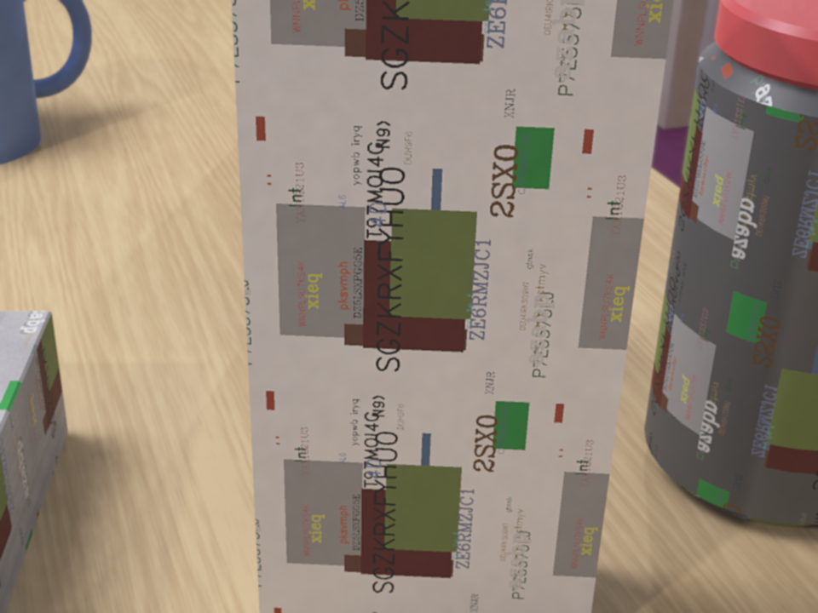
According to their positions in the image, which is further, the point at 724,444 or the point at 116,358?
the point at 116,358

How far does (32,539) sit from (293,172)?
0.533 ft

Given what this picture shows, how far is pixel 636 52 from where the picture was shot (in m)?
0.24

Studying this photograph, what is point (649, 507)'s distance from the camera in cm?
37.5

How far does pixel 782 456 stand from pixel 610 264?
119 millimetres

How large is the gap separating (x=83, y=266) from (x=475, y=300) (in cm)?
28.0

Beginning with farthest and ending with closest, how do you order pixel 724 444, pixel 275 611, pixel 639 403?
1. pixel 639 403
2. pixel 724 444
3. pixel 275 611

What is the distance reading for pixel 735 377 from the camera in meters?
0.35

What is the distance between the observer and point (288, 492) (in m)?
0.30

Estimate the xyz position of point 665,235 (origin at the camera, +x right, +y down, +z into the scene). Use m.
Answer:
(0.116, -0.032, 0.546)

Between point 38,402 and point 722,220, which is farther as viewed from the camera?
point 38,402

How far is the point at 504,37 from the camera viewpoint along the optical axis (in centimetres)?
24.1

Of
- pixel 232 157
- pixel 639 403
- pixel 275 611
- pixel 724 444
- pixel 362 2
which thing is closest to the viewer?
pixel 362 2

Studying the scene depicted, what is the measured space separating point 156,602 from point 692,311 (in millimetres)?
174

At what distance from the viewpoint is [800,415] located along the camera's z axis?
1.123 feet

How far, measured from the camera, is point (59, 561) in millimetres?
347

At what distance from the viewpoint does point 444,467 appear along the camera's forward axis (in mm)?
294

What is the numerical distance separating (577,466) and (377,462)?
4.9 centimetres

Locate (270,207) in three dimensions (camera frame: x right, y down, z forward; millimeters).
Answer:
(-30, -22, 261)

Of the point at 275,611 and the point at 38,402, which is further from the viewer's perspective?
the point at 38,402

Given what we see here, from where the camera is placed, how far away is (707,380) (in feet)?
1.16

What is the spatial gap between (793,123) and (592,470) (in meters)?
0.10

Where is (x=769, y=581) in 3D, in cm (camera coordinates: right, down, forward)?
(10.4, 7.9, 34.7)
